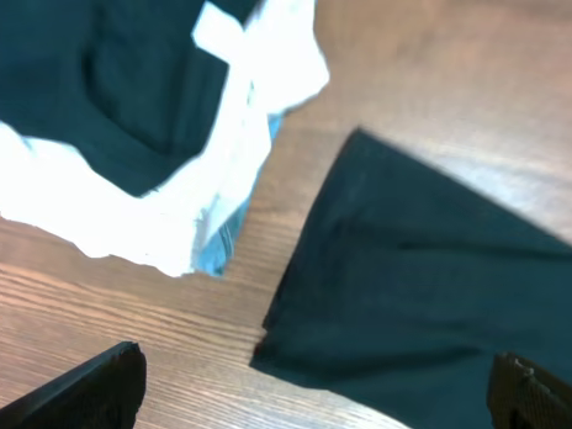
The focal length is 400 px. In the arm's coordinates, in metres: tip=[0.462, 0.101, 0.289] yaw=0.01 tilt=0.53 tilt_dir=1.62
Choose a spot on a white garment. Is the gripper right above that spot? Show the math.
White garment: pixel (35, 179)
Spot straight below the gripper: (324, 278)
Gap right in the picture ≈ -0.237 m
Gap up in the picture ≈ 0.082 m
Picture right, in the arm's axes = (cos(yaw), sin(yaw)) = (cos(0.01), sin(0.01)) = (1.000, 0.010)
Picture up, in the arm's axes = (-sin(yaw), cos(yaw)) = (-0.010, 1.000)
Move = gap right * picture right + gap up * picture up = -0.237 * (1.000, 0.010) + 0.082 * (-0.010, 1.000) = (-0.238, 0.080) m
Goal = tip + move = (0.462, 0.101) + (-0.238, 0.080) = (0.224, 0.181) m
Length of the move = sqrt((-0.238)^2 + 0.080^2) = 0.251 m
Lined up (within 0.02 m)? 0.251 >= 0.02, so no
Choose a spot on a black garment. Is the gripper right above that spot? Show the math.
Black garment: pixel (429, 285)
Spot straight below the gripper: (324, 278)
Gap right in the picture ≈ 0.101 m
Gap up in the picture ≈ -0.005 m
Picture right, in the arm's axes = (cos(yaw), sin(yaw)) = (cos(0.01), sin(0.01)) = (1.000, 0.010)
Picture up, in the arm's axes = (-sin(yaw), cos(yaw)) = (-0.010, 1.000)
Move = gap right * picture right + gap up * picture up = 0.101 * (1.000, 0.010) + (-0.005) * (-0.010, 1.000) = (0.101, -0.004) m
Goal = tip + move = (0.462, 0.101) + (0.101, -0.004) = (0.563, 0.097) m
Length of the move = sqrt(0.101^2 + (-0.004)^2) = 0.101 m
Lined up (within 0.02 m)? 0.101 >= 0.02, so no
